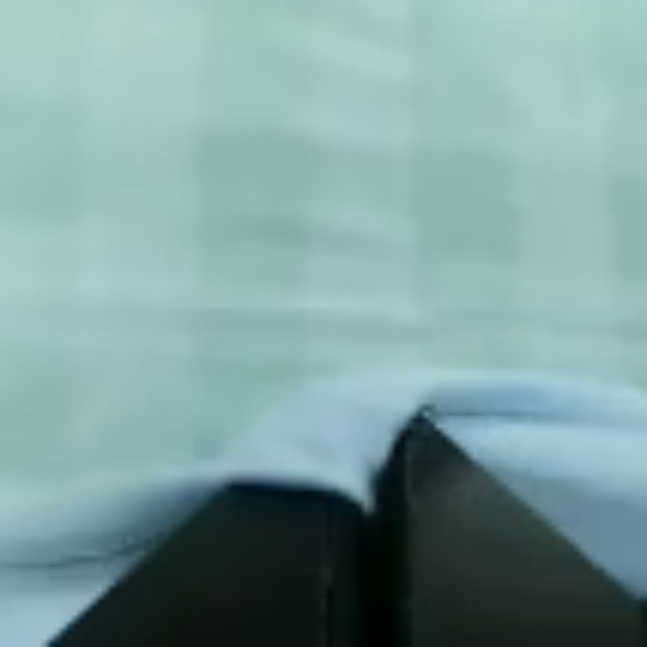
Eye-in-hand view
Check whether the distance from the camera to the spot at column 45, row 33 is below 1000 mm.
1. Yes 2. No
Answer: 1. Yes
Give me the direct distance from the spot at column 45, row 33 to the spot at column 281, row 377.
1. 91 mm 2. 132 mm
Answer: 2. 132 mm
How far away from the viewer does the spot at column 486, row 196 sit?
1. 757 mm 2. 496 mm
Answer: 2. 496 mm
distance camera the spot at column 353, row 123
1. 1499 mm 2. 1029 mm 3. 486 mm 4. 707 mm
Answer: 3. 486 mm
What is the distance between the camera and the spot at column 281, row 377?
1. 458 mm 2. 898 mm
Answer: 1. 458 mm
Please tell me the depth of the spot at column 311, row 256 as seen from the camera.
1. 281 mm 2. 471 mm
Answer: 2. 471 mm
